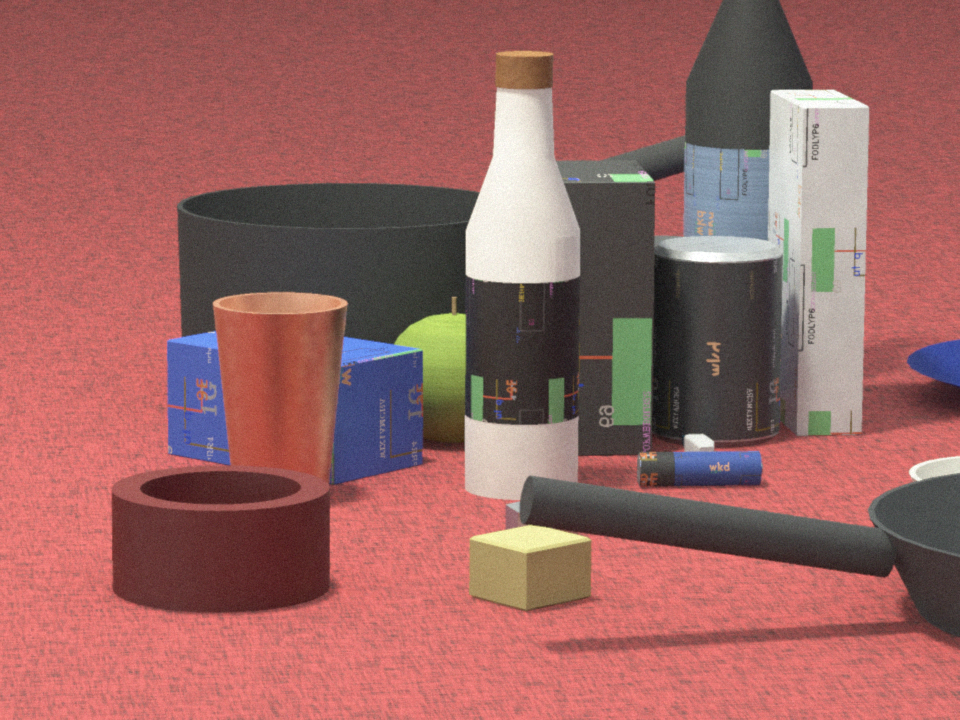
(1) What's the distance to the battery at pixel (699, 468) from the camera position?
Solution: Somewhere near 2.06 m.
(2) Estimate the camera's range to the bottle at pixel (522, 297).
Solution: 2.01 m, roughly.
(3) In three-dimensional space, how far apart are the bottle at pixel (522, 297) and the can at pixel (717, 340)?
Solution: Roughly 0.18 m in a straight line.
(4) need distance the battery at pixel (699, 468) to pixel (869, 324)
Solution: Close to 0.55 m.
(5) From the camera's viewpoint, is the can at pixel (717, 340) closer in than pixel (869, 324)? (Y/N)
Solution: Y
